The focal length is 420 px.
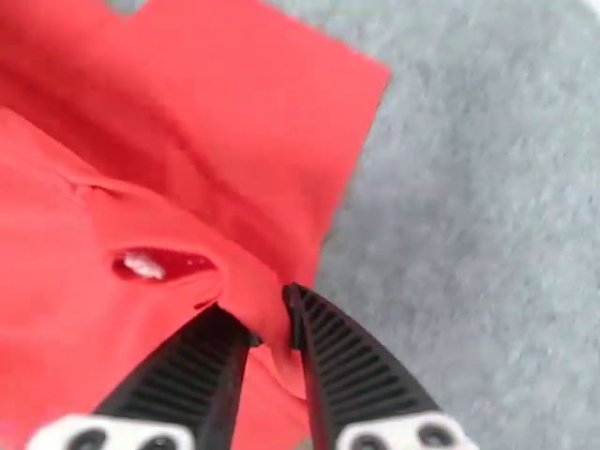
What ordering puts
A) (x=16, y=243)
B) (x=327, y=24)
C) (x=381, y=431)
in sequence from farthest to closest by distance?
(x=327, y=24)
(x=16, y=243)
(x=381, y=431)

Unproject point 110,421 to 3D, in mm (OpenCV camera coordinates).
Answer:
(-35, 35, 76)

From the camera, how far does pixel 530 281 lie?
0.25m

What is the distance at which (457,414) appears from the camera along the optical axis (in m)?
0.24

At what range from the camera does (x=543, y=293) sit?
0.820 feet

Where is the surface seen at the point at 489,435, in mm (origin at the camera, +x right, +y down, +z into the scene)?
(108, 124, 251)

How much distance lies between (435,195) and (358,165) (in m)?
0.05

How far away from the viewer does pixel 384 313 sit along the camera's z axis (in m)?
0.23

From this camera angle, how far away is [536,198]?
0.24m

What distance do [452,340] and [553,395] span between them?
0.08 m

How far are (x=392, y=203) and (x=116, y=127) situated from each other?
137 millimetres

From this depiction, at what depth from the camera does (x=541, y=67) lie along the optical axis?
0.23 meters

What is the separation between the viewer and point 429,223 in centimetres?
22.8

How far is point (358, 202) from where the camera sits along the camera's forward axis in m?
0.22

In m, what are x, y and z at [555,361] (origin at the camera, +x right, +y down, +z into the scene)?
(0.150, 0.082, 0.257)

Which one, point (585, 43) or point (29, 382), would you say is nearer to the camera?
point (29, 382)

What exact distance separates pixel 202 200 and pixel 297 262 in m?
0.05

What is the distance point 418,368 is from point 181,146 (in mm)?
171

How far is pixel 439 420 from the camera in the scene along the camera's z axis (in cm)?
7.9

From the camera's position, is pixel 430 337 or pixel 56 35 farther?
pixel 430 337

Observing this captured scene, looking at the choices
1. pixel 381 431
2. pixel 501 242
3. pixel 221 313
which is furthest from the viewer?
pixel 501 242

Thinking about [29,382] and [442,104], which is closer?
[29,382]

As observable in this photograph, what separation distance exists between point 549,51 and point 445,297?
0.484 feet
